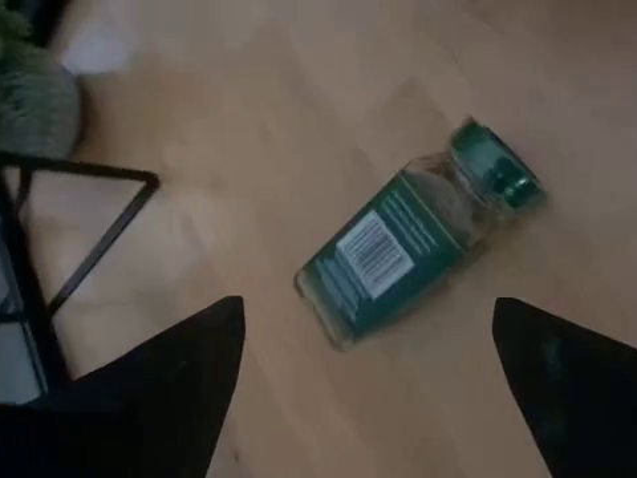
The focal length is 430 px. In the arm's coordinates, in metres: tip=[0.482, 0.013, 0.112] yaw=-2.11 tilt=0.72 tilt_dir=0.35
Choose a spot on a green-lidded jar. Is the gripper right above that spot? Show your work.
Green-lidded jar: pixel (404, 244)
Going straight down, the gripper lands at: (485, 299)
Gap right in the picture: about -0.017 m
Gap up in the picture: about 0.022 m
Picture right, in the arm's axes = (cos(yaw), sin(yaw)) = (cos(-2.11), sin(-2.11)) = (-0.513, -0.858)
Picture up, in the arm's axes = (-sin(yaw), cos(yaw)) = (0.858, -0.513)
Move = gap right * picture right + gap up * picture up = -0.017 * (-0.513, -0.858) + 0.022 * (0.858, -0.513) = (0.028, 0.003) m
Goal = tip + move = (0.482, 0.013) + (0.028, 0.003) = (0.510, 0.016) m
Length of the move = sqrt(0.028^2 + 0.003^2) = 0.028 m
Lined up (within 0.02 m)? 0.028 >= 0.02, so no
